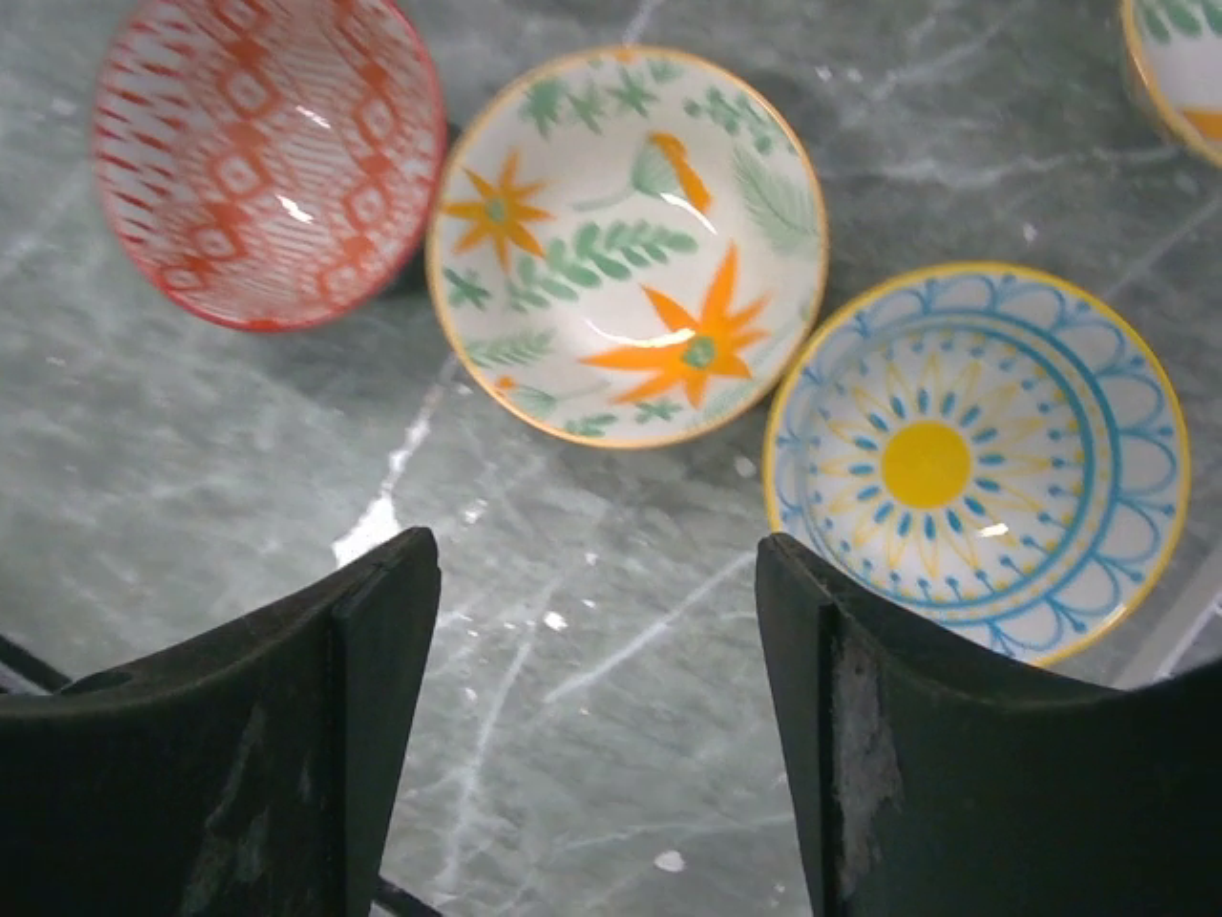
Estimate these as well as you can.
The painted bowl near column 631, row 228 appears at a camera distance of two hundred seventy-one millimetres.
A grasp on the painted bowl near column 631, row 228 requires a jaw opening of about one hundred twenty millimetres.
Going straight from the painted bowl near column 631, row 228 to the red-patterned bowl near column 270, row 132 covers one hundred forty-one millimetres.
From the lens, the red-patterned bowl near column 270, row 132 is about two hundred seventy-eight millimetres away.
